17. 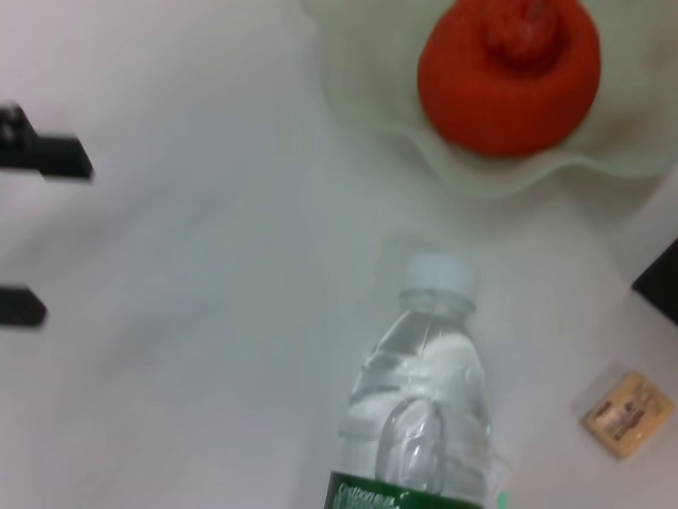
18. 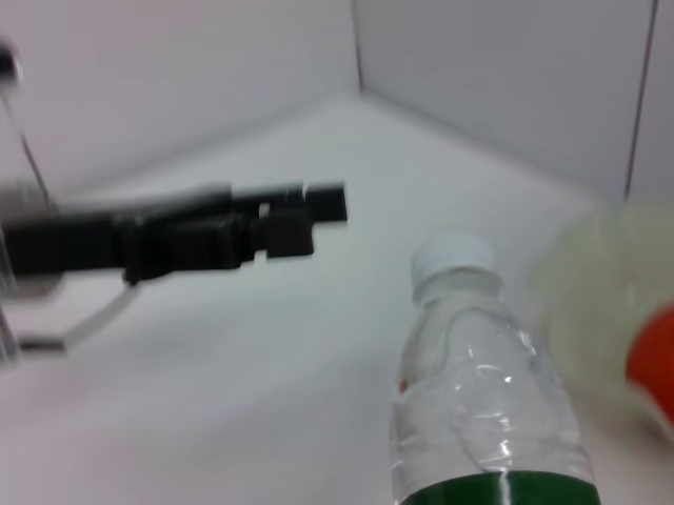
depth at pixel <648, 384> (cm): 35
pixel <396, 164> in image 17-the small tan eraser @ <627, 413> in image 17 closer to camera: small tan eraser @ <627, 413> in image 17
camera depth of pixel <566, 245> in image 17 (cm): 31
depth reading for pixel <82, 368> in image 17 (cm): 31
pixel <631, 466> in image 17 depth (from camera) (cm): 27
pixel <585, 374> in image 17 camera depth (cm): 29
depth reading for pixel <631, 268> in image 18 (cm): 44
